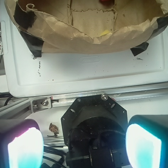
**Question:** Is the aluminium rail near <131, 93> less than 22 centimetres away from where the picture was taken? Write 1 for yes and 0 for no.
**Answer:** 0

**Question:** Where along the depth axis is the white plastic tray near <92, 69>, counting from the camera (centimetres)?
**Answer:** 28.6 centimetres.

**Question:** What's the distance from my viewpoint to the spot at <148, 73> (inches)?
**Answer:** 11.3 inches.

